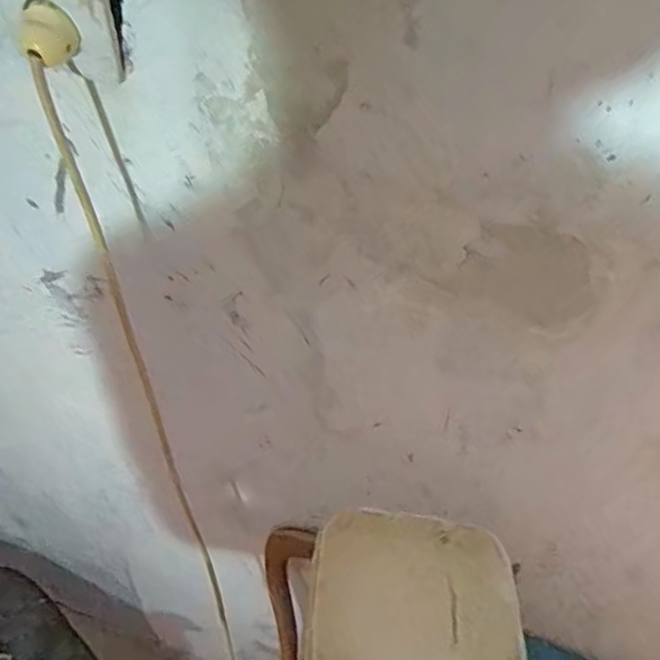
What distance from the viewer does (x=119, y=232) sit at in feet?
1.806

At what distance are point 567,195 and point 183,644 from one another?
1515mm

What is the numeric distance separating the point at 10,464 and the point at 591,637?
2.880 feet

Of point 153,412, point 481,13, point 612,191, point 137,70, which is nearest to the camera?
point 481,13

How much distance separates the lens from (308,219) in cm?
46.7

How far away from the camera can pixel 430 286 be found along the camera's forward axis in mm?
475

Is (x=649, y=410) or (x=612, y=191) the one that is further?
(x=649, y=410)

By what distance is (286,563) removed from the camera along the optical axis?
2.775 feet

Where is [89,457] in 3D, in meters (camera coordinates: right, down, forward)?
(-0.343, 0.182, 0.892)

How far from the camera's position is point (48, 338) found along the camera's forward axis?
71.0cm

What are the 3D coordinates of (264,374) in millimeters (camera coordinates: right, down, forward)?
(-66, 45, 625)

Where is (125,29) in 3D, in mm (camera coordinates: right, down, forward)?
(-133, -195, 398)

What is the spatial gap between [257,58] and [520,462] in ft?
1.385

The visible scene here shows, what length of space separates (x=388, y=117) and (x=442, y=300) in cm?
15.2

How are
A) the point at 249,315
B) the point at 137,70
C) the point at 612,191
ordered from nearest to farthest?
the point at 612,191, the point at 137,70, the point at 249,315

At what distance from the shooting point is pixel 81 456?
0.898 metres

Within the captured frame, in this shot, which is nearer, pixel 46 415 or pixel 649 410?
pixel 649 410

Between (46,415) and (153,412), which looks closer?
(153,412)

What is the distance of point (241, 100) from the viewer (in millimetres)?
414

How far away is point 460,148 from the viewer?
15.37 inches

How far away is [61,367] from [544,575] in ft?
2.002

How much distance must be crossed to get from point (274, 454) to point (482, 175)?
44.2cm

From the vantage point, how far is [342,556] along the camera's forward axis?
0.592 metres
